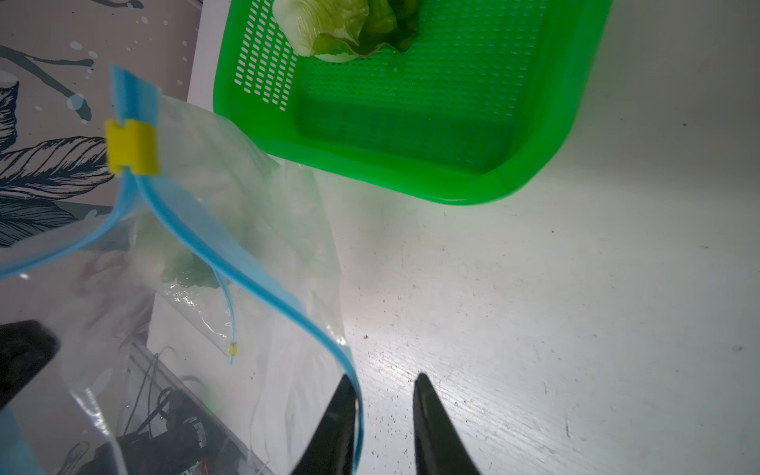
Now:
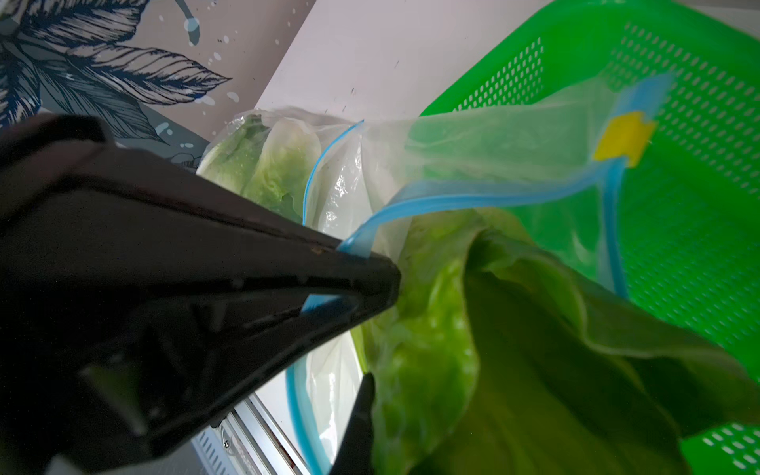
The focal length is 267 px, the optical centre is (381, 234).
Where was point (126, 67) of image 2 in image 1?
[23, 172]
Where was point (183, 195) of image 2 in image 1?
moved
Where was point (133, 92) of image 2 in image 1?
[42, 194]
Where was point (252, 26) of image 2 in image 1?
[145, 77]
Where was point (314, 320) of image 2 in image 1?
moved
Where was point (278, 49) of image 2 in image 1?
[184, 89]
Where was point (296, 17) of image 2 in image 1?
[190, 48]
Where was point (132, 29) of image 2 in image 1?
[11, 131]
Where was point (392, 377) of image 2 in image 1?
moved
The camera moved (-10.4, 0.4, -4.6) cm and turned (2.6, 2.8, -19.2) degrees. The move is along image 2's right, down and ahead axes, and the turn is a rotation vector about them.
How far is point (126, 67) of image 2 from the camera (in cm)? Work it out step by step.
Same point in image 1: (23, 172)
Lens distortion: small, but non-square pixels can throw off triangulation
Estimated depth: about 46.9 cm
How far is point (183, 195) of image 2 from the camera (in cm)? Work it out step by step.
Same point in image 1: it moved, so can't triangulate
Estimated depth: about 6.2 cm
